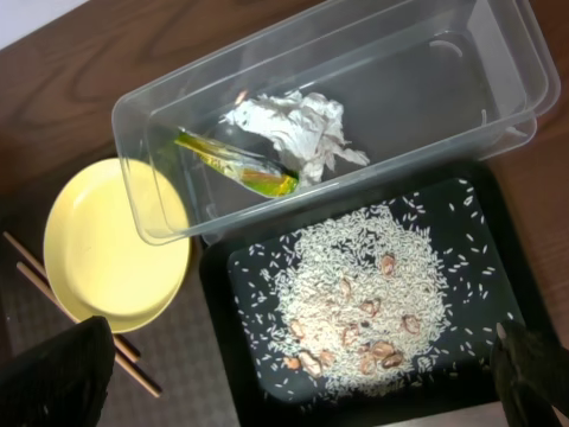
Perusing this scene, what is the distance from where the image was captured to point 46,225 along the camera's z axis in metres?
0.442

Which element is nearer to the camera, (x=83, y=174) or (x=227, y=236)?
(x=227, y=236)

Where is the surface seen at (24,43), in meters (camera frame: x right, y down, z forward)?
(-0.335, -0.219, 0.502)

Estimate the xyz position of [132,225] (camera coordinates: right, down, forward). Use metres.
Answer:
(-0.169, 0.014, 0.432)

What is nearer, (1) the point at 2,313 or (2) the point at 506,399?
(2) the point at 506,399

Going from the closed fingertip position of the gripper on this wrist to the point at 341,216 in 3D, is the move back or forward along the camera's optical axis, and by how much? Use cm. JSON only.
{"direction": "forward", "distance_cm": 27.1}

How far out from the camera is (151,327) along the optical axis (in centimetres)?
41.8

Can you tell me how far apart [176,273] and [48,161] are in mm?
224

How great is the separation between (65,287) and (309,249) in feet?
0.936

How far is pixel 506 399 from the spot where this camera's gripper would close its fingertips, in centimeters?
5.1

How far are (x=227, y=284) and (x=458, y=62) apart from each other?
1.009ft

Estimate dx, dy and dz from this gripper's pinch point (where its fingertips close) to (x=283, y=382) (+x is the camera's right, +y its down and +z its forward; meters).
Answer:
(-0.003, 0.129, 0.276)

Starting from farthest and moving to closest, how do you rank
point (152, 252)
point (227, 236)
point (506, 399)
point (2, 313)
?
point (2, 313) → point (152, 252) → point (227, 236) → point (506, 399)

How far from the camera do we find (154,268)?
421 mm

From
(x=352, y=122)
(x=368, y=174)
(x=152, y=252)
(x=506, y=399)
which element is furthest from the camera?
(x=152, y=252)

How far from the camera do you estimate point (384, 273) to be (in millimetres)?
350

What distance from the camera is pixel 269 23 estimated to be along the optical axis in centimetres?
40.6

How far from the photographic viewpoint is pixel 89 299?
44.1 centimetres

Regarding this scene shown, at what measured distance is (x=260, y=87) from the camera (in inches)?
14.87

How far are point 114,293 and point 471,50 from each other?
1.446 ft

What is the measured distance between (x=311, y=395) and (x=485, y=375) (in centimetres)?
15.6

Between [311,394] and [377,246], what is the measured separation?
0.504ft

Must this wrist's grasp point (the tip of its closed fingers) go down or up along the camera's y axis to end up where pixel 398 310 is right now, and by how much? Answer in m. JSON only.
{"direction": "down", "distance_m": 0.053}

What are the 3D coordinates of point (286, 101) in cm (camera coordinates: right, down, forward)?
(0.2, -10.7, 36.6)

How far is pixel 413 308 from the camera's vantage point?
0.341 meters

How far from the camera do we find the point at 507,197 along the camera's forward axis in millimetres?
327

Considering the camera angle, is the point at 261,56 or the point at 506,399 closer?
the point at 506,399
